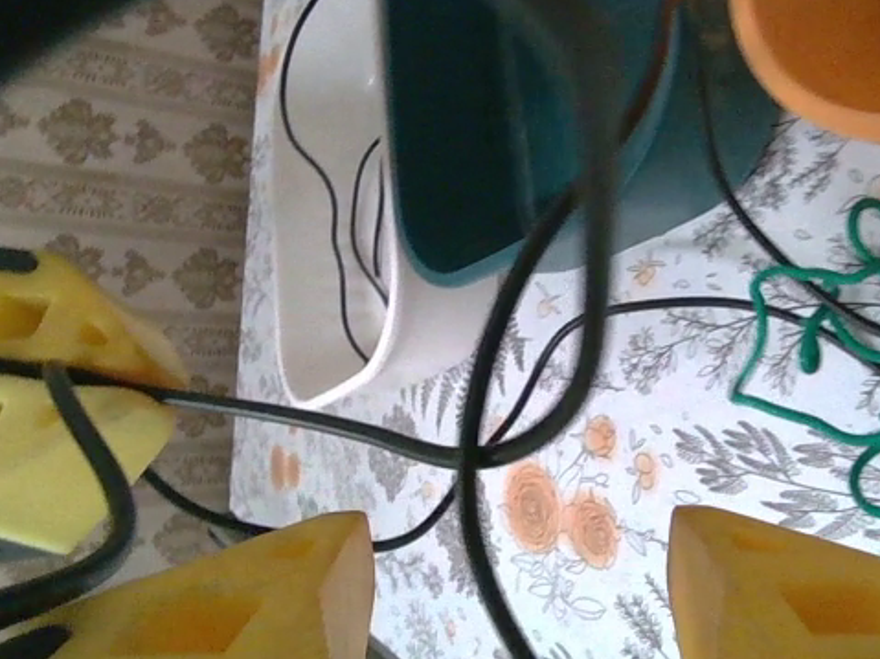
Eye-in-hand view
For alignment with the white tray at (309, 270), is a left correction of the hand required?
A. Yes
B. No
A. Yes
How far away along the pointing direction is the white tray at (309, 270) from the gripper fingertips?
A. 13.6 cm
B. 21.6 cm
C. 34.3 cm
C. 34.3 cm
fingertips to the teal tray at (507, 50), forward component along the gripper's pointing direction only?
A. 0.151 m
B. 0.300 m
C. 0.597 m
B. 0.300 m
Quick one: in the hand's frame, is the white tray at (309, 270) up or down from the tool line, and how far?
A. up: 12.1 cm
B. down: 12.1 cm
B. down: 12.1 cm
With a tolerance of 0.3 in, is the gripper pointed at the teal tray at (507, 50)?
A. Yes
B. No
B. No
